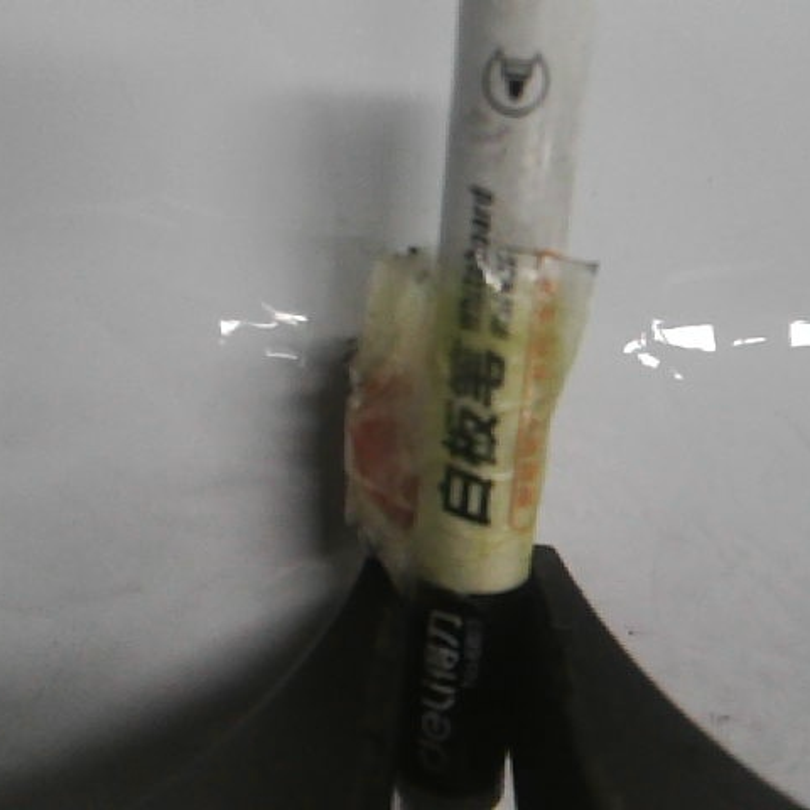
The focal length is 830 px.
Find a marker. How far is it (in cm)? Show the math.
Pixel: (510, 296)
Opposite edges: (427, 396), (553, 409)
Span in the image = √((553 - 427)² + (409 - 396)²) = 127 px
Real span ≈ 1.5 cm
Depth = focal length × real span / span in the image = 830 × 1.5 / 127 = 9.8 cm
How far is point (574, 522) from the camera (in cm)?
14.1
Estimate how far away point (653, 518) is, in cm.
14.6
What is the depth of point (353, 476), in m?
0.110
